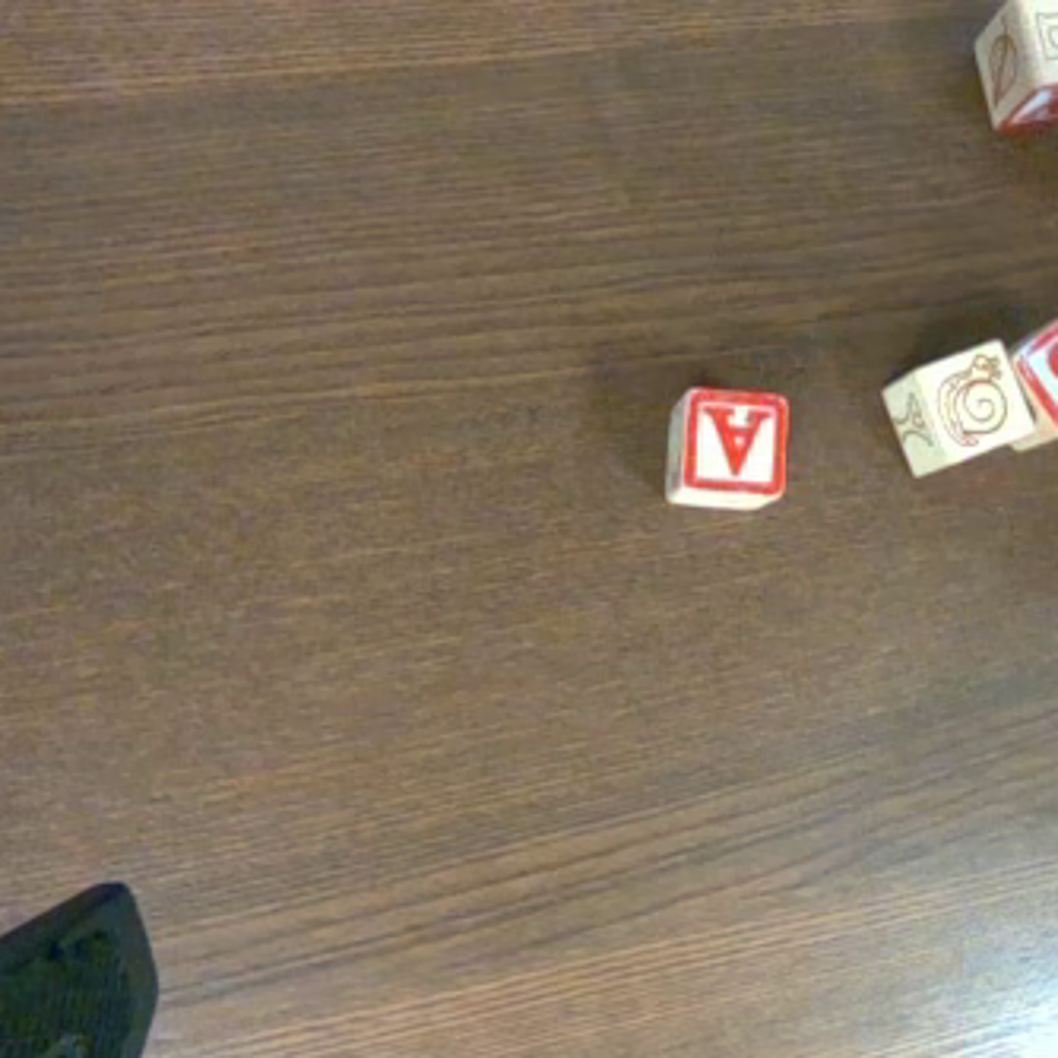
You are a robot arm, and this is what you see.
(1) Any idea how wide the red-edged block at (733, 426) is, in centimetres? Format: JSON
Solution: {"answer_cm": 3.3}
(2) the depth at the red-edged block at (733, 426), in centimetres? Format: JSON
Solution: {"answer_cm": 29.4}
